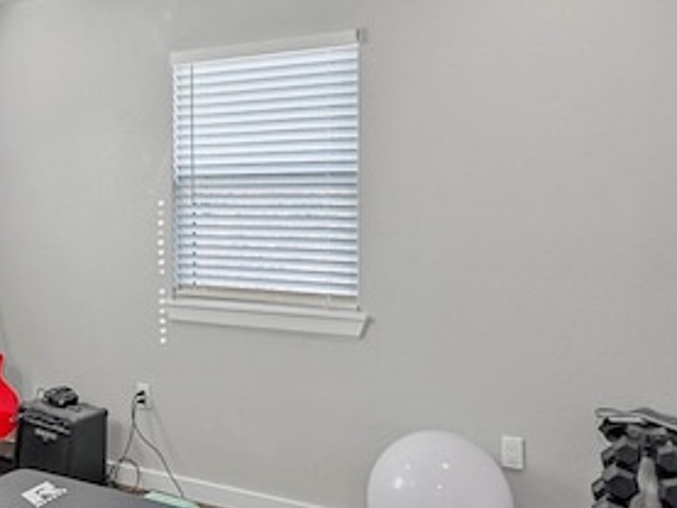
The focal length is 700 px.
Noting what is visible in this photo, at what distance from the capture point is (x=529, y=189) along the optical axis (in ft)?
9.53

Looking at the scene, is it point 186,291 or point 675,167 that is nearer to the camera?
point 675,167

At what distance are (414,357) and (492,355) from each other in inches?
12.0

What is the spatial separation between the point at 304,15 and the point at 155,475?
2.35 m

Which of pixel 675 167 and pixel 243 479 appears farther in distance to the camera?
pixel 243 479

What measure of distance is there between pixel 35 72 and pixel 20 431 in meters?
1.92

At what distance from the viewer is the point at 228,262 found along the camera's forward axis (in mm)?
3353

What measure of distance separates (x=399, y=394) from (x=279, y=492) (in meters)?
0.76

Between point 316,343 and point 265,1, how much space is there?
5.19ft

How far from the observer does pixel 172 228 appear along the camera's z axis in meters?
3.42

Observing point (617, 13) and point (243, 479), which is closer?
point (617, 13)

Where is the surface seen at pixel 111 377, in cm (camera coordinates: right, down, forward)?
(-120, 64, 356)

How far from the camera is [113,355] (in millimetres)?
3554

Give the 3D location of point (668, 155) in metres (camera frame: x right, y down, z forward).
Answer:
(1.13, -0.36, 2.76)

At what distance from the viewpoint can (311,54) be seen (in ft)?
10.3

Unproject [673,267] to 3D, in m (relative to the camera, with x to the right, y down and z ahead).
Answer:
(1.14, 0.03, 2.78)

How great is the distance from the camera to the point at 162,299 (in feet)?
11.3

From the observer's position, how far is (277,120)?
3.23 meters

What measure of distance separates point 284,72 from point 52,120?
1.36 meters

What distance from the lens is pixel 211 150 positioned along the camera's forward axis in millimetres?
3336

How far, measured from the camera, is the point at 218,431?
11.1 ft
